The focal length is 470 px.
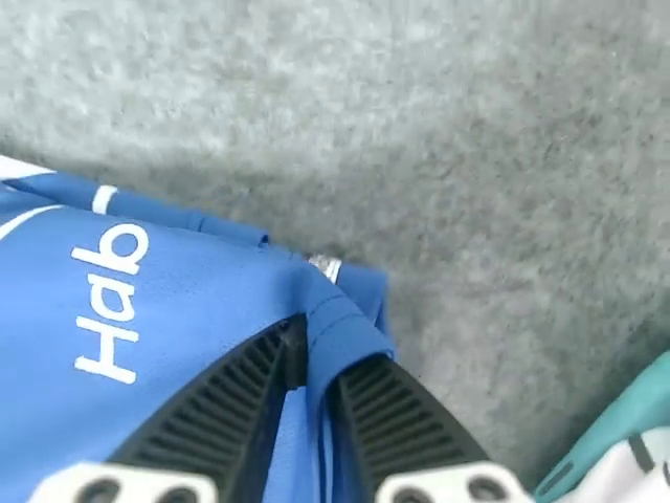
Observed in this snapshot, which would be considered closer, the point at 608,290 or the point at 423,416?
the point at 423,416

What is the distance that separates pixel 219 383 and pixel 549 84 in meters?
0.14

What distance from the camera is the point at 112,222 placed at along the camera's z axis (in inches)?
5.44

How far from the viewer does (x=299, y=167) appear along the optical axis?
6.39 inches

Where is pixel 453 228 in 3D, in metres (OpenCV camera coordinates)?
(0.039, -0.008, 0.168)

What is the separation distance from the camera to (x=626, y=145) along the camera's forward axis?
0.533 feet

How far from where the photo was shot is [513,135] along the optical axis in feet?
0.53

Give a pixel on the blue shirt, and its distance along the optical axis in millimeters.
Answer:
(157, 315), 143 millimeters

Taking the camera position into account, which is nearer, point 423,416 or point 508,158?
point 423,416

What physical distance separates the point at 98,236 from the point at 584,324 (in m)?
0.17

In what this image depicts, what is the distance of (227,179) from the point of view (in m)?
0.16

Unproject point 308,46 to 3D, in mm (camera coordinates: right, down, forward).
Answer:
(-12, -67, 154)

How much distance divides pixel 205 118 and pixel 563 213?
0.419 ft

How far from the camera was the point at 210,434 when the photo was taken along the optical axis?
0.286ft

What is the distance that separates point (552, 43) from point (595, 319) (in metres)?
0.10

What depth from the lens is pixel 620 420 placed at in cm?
16.3

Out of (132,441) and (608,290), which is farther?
(608,290)

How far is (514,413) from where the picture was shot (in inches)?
7.28
